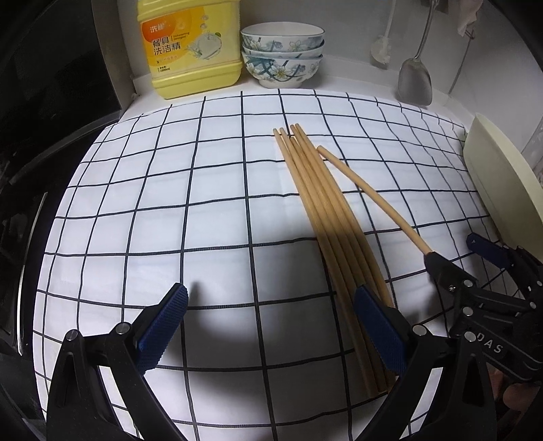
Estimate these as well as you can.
I want to know how far the spot at (353,291) is from the camera.
[A] 11.9cm
[B] 7.2cm
[A]
How far is the spot at (307,59) from where the picture was taken?
[A] 10.0cm
[B] 2.5cm
[C] 5.0cm
[D] 20.1cm
[D]
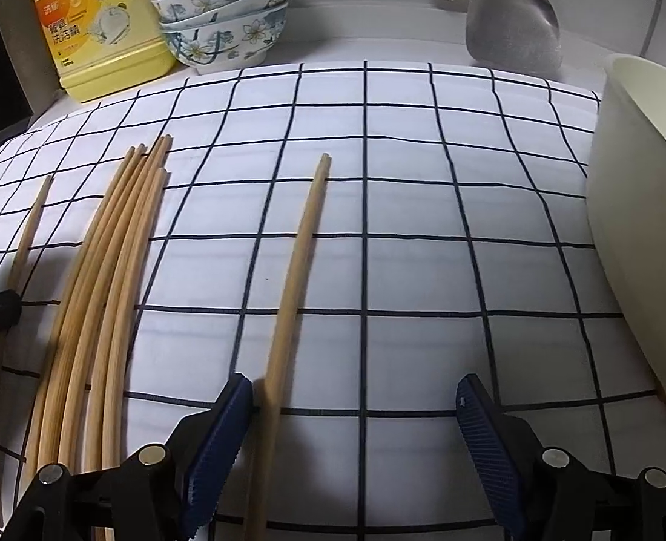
I want to know how far the spot at (49,296) is from the camera.
[A] 15.1cm
[B] 32.5cm
[A]
How far is the spot at (312,467) from where the picture was taken?
[A] 20.9cm
[B] 5.3cm
[C] 41.5cm
[D] 10.5cm
[D]
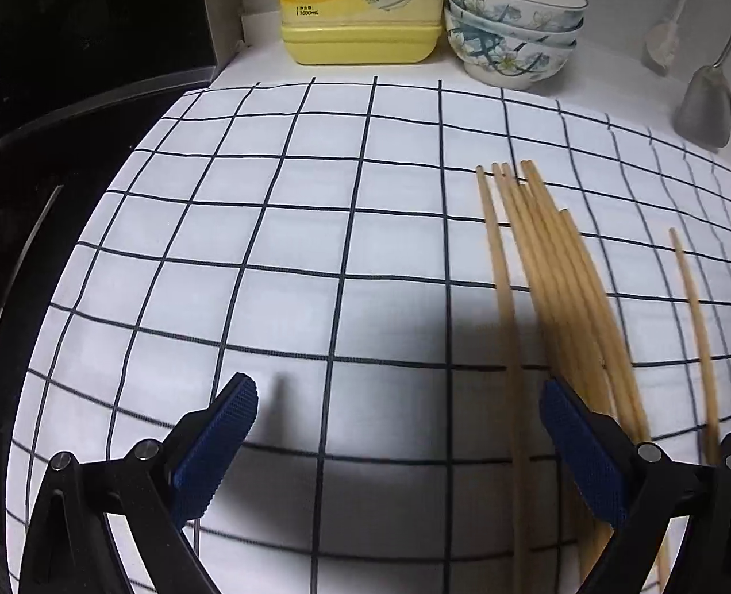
I want to know how far the spot at (509,365) is from the camera.
[A] 21.7cm
[B] 13.5cm
[B]
How far is the spot at (569,544) from where the picture was taken?
[A] 25.3cm
[B] 9.6cm
[C] 15.6cm
[B]
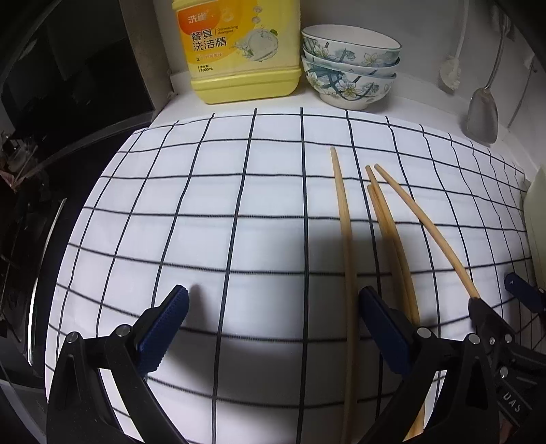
I want to know how far the spot at (409,267) is from the camera.
[A] 6.5cm
[B] 21.1cm
[C] 11.7cm
[D] 3.6cm
[C]
How far is the spot at (319,154) from where the picture was taken?
[A] 11.7cm
[B] 16.6cm
[B]
